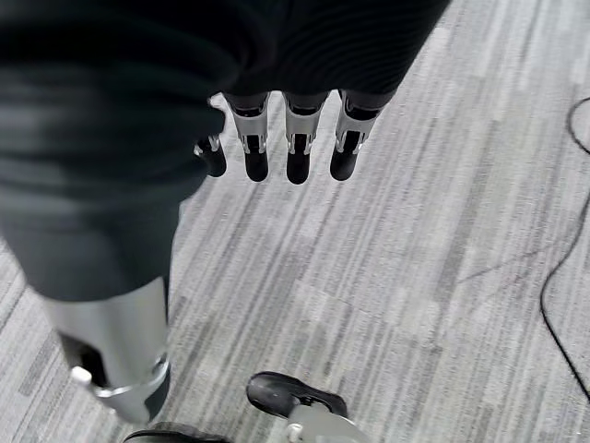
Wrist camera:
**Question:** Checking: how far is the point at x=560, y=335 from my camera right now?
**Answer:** Its depth is about 0.559 m.

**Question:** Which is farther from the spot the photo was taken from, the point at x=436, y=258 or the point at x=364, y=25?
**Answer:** Looks like the point at x=436, y=258.

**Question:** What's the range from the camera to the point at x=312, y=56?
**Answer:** About 0.079 m from the camera.

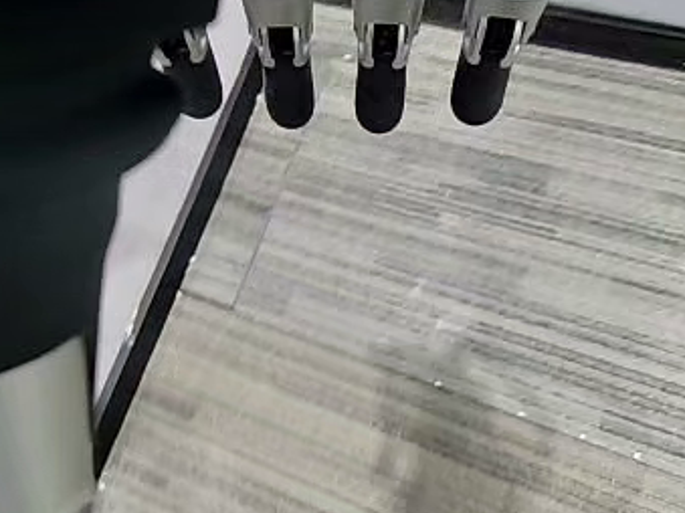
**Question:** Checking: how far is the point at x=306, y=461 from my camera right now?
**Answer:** Its depth is about 0.652 m.

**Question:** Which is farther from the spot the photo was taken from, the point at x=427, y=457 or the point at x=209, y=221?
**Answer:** Looks like the point at x=209, y=221.

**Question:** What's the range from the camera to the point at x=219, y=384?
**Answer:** About 0.694 m from the camera.

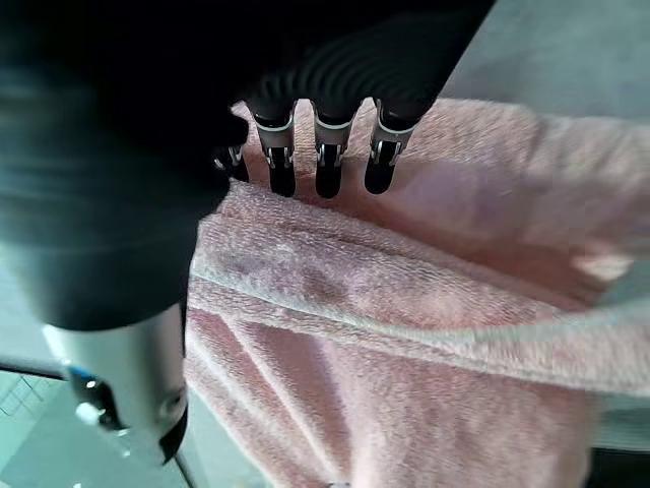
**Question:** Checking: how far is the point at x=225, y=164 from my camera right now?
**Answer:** Its depth is about 0.142 m.

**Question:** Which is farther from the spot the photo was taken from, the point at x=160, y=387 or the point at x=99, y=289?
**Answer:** Looks like the point at x=160, y=387.

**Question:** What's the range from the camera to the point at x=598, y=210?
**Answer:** About 0.167 m from the camera.

